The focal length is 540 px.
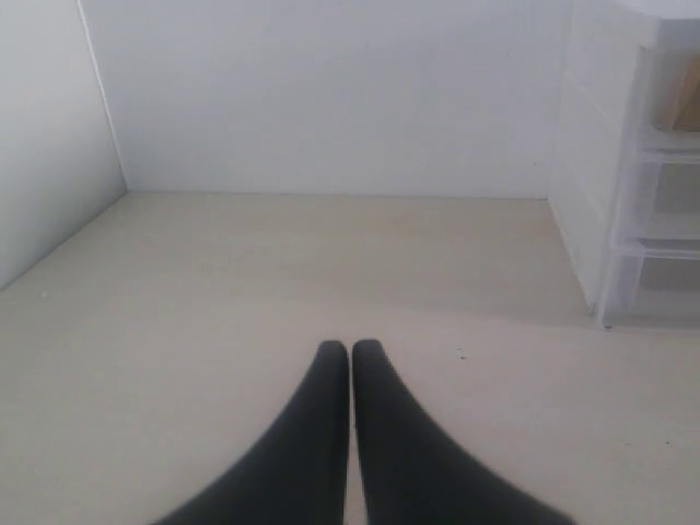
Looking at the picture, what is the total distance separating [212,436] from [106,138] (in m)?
0.498

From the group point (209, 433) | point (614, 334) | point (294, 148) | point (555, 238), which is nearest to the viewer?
point (209, 433)

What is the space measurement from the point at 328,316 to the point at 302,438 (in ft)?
1.296

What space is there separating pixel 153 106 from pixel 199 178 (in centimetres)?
10.7

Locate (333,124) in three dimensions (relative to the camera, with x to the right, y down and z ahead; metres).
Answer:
(-0.019, -0.142, 0.668)

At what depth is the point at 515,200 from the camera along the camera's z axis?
0.676 meters

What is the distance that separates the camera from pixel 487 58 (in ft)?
1.984

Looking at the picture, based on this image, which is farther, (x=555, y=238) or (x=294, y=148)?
(x=294, y=148)

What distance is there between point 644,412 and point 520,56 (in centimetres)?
39.4

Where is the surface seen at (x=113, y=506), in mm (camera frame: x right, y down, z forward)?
(-137, 157, 318)

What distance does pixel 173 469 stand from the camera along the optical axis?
0.339 m

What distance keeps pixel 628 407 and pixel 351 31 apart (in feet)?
1.518

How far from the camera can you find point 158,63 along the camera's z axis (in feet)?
2.190

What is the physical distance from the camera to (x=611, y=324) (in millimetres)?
449

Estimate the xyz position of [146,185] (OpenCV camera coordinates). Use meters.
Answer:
(-0.282, -0.074, 0.755)

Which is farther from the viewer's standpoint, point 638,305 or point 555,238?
point 555,238

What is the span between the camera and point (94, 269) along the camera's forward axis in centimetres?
57.0

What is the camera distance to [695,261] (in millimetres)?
419

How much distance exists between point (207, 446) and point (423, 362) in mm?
167

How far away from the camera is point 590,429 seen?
359 millimetres

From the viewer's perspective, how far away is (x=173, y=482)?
1.083 ft

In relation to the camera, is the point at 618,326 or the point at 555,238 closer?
the point at 618,326

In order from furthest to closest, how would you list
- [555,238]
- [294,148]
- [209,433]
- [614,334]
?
1. [294,148]
2. [555,238]
3. [614,334]
4. [209,433]
